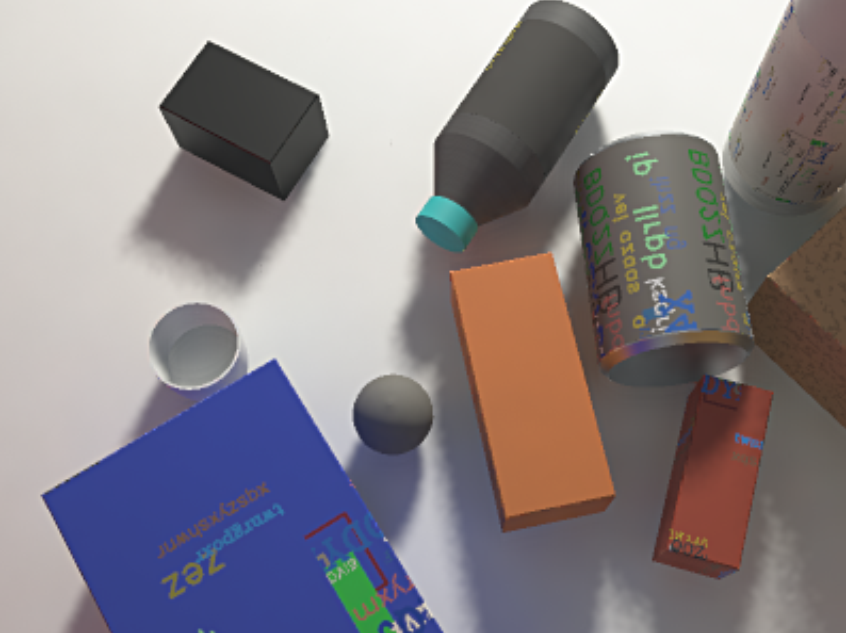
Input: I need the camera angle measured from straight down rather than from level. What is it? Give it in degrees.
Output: Roughly 22°.
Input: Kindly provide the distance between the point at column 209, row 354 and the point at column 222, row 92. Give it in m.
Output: Roughly 0.139 meters.
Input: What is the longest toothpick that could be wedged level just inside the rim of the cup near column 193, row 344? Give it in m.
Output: Roughly 0.044 meters.
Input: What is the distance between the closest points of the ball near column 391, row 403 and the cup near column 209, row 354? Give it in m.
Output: Roughly 0.061 meters.
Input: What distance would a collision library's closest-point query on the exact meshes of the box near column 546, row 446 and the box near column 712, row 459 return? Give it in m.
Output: Roughly 0.028 meters.
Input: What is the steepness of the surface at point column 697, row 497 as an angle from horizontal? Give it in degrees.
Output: Roughly 0°.
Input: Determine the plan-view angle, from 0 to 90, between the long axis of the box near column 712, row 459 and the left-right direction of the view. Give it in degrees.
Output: Roughly 73°.
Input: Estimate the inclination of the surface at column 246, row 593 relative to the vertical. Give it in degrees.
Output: Roughly 90°.
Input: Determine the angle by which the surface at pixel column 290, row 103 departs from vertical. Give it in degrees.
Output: Roughly 90°.
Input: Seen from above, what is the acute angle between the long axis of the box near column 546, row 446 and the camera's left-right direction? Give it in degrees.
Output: Roughly 79°.
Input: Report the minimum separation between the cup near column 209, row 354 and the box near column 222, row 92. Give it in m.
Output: Roughly 0.078 meters.
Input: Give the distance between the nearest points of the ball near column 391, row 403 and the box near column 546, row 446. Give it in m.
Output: Roughly 0.022 meters.
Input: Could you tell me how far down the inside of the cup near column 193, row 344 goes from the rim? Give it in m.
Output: Roughly 0.026 meters.
